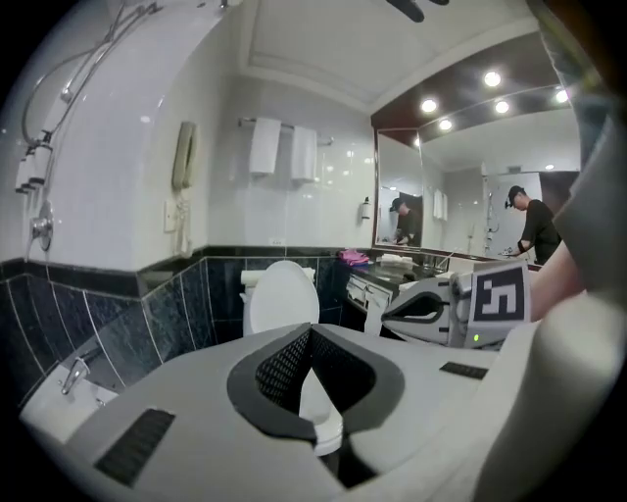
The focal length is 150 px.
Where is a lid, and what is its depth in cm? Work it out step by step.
Location: (284, 298)
Endpoints: (250, 299), (314, 289)
Apparent size = sqrt((314 - 250)**2 + (299 - 289)**2) = 65 px
Physical size ~ 32.3 cm
Distance = focal length * physical size / apparent size = 150 * 32.3 / 65 = 74.5 cm
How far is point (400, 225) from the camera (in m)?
1.115
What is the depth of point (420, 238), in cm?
101.5
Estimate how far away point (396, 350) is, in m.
0.063
